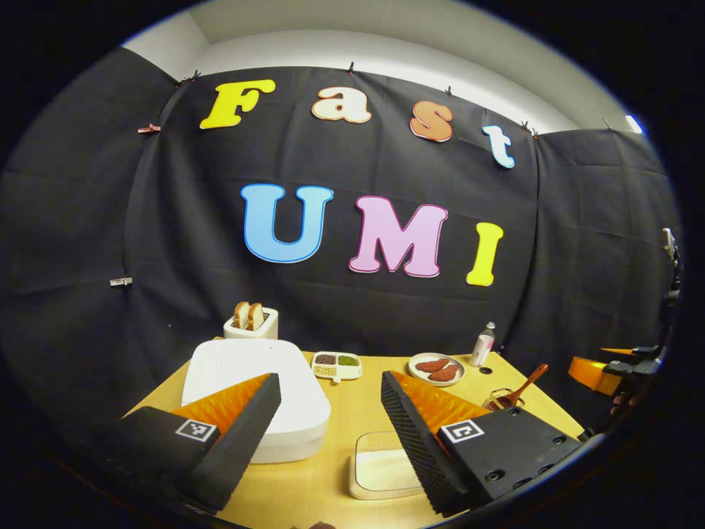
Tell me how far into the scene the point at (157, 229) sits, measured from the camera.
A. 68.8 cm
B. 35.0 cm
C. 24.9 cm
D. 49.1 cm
A. 68.8 cm
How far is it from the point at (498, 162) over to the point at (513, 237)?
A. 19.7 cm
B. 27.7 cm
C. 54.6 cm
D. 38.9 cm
D. 38.9 cm
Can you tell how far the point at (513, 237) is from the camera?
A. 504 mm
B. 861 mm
B. 861 mm
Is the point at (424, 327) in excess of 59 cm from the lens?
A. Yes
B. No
A. Yes
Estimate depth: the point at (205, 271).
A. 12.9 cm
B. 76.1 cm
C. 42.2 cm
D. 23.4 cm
B. 76.1 cm
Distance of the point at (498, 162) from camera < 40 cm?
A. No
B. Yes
A. No
